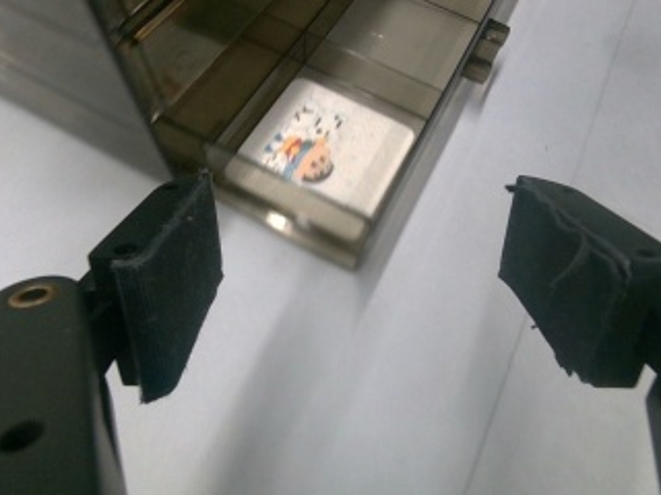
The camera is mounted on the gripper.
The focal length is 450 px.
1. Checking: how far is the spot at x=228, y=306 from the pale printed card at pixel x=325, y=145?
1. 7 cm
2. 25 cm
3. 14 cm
1.
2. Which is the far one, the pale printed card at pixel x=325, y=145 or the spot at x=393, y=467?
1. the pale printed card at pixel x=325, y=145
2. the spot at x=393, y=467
1.
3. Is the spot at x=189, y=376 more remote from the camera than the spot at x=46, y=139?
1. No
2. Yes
1.
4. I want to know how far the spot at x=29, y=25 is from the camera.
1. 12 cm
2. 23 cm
1.
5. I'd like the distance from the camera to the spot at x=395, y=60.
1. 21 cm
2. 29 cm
1.
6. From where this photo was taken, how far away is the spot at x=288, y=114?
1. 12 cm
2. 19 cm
2.
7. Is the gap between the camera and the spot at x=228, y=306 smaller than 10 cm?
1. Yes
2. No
2.
